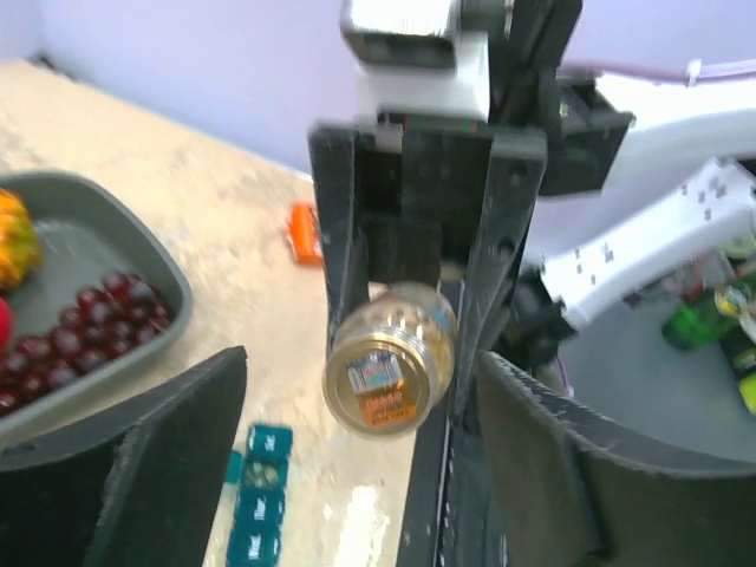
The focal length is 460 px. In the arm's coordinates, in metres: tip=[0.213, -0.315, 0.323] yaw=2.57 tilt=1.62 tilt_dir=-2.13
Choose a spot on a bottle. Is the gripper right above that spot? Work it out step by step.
Bottle: pixel (390, 366)
Where the gripper would land: (349, 387)
Gap right in the picture ≈ 0.011 m
Gap up in the picture ≈ 0.003 m
Picture right, in the arm's axes = (cos(yaw), sin(yaw)) = (cos(2.57), sin(2.57)) = (-0.841, 0.541)
Picture up, in the arm's axes = (-sin(yaw), cos(yaw)) = (-0.541, -0.841)
Move = gap right * picture right + gap up * picture up = 0.011 * (-0.841, 0.541) + 0.003 * (-0.541, -0.841) = (-0.011, 0.003) m
Target = tip + move = (0.213, -0.315) + (-0.011, 0.003) = (0.202, -0.312) m
Distance to move = sqrt((-0.011)^2 + 0.003^2) = 0.011 m
Lined up (within 0.02 m)? 0.011 < 0.02, so yes
